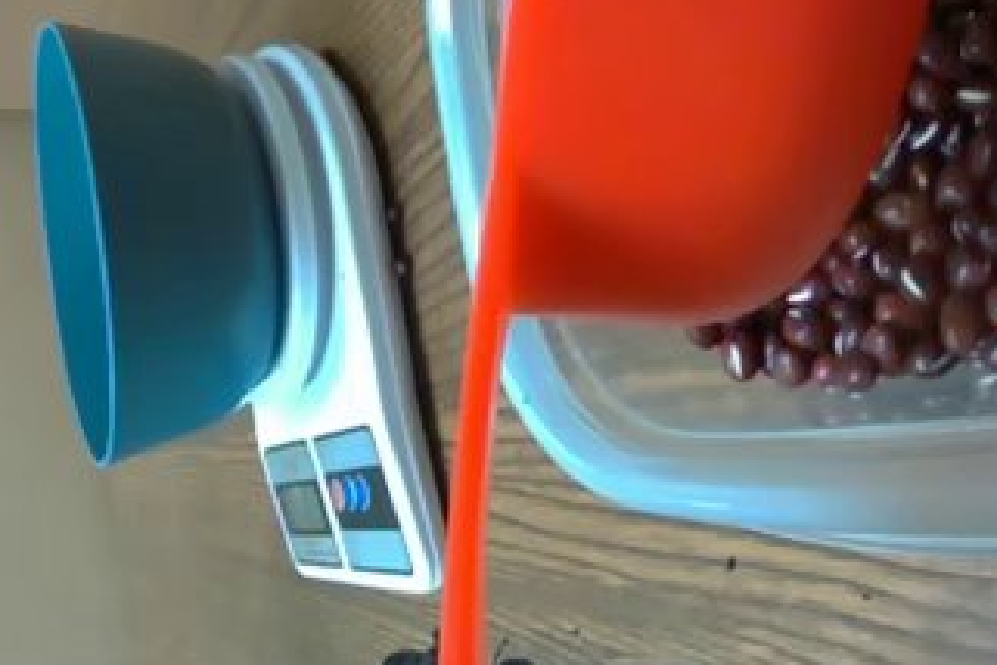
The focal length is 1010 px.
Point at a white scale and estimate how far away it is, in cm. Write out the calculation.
Pixel: (340, 424)
Edges: (269, 46), (368, 584)
Apparent span = sqrt((368 - 269)**2 + (584 - 46)**2) = 547 px
Real span ~ 21.1 cm
Depth = focal length * real span / apparent span = 1010 * 21.1 / 547 = 39.0 cm
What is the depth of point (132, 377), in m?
0.33
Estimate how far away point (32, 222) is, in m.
1.08
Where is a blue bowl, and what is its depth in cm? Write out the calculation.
Pixel: (159, 206)
Edges: (138, 42), (186, 431)
Apparent span = sqrt((186 - 138)**2 + (431 - 42)**2) = 392 px
Real span ~ 13.5 cm
Depth = focal length * real span / apparent span = 1010 * 13.5 / 392 = 34.8 cm
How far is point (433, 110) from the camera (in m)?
0.34
